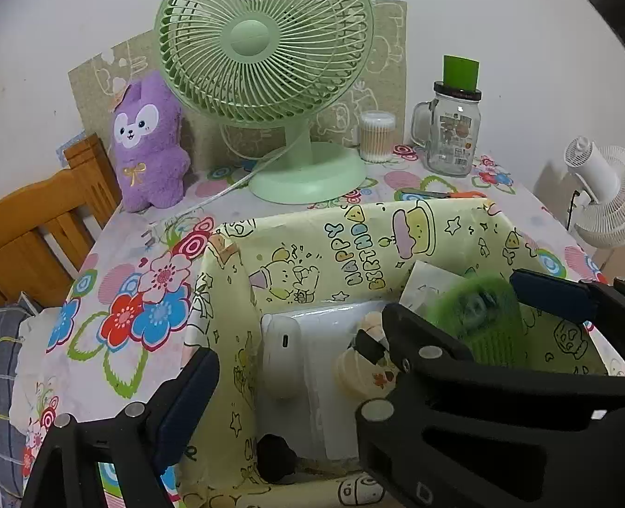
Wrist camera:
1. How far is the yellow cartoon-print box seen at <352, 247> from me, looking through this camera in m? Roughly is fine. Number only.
0.19
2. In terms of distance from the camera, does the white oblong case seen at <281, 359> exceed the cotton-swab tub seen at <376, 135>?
no
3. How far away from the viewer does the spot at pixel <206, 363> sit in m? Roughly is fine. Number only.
0.10
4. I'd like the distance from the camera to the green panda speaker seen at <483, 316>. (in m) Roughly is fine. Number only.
0.13
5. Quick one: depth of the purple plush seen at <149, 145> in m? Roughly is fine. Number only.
0.34
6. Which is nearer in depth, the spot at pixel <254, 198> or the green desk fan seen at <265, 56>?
green desk fan seen at <265, 56>
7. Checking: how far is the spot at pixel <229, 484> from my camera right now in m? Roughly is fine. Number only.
0.08
